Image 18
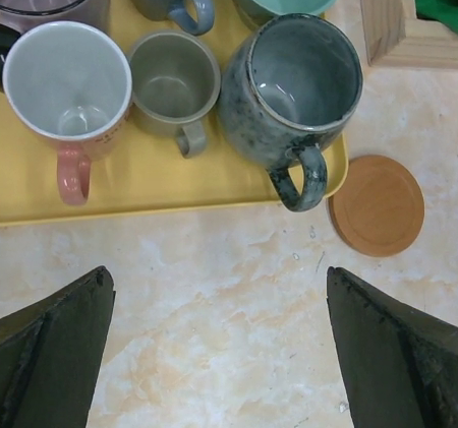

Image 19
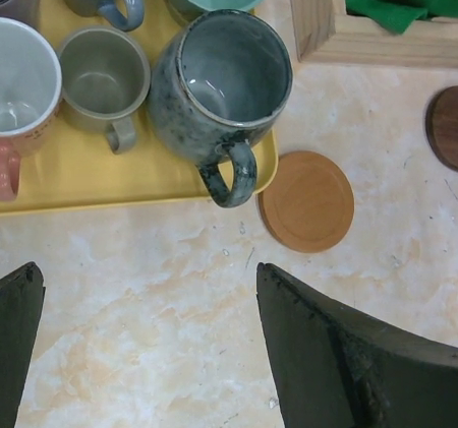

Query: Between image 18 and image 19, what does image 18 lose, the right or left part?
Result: right
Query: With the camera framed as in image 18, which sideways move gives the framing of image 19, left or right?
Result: right
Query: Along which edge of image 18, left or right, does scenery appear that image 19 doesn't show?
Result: left
